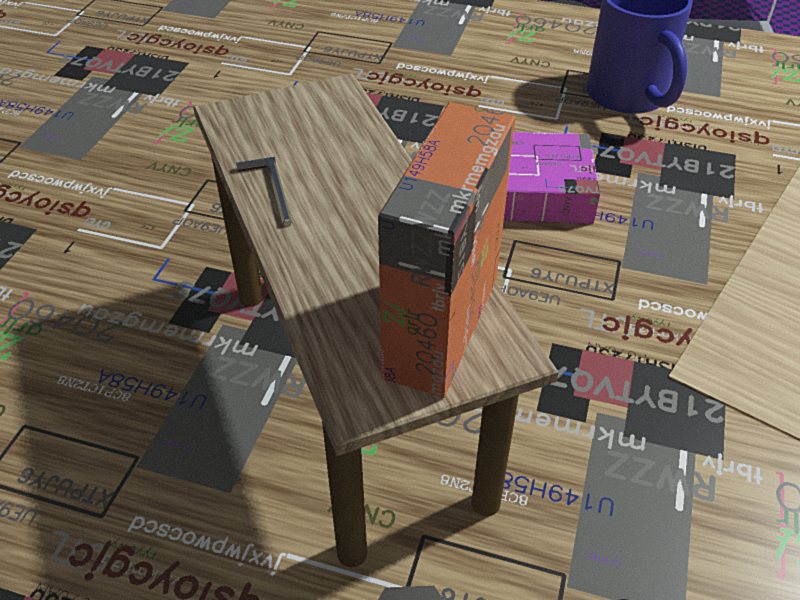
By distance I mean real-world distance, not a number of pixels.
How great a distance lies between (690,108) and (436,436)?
1.267 feet

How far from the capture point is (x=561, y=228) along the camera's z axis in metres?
0.578

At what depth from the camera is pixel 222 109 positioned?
448 millimetres

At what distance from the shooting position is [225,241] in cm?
56.8

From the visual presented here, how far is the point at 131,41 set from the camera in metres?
0.755

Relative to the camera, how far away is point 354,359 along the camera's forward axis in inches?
12.89

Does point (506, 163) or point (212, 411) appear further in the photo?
point (212, 411)

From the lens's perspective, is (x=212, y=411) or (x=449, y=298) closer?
(x=449, y=298)

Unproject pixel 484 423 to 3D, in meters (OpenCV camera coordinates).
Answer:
(0.038, 0.055, 0.373)

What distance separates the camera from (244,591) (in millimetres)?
397

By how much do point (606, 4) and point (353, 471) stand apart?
0.449m

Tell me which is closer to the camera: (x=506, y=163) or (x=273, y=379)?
(x=506, y=163)

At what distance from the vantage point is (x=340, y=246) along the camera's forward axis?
373 mm

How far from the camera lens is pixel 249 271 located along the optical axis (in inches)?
19.88

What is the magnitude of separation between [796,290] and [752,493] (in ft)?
0.533

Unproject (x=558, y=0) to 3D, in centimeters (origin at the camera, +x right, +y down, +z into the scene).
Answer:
(44.4, -83.9, 234.7)

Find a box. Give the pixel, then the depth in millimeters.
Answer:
(552, 179), 572 millimeters

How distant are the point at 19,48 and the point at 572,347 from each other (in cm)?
56.4
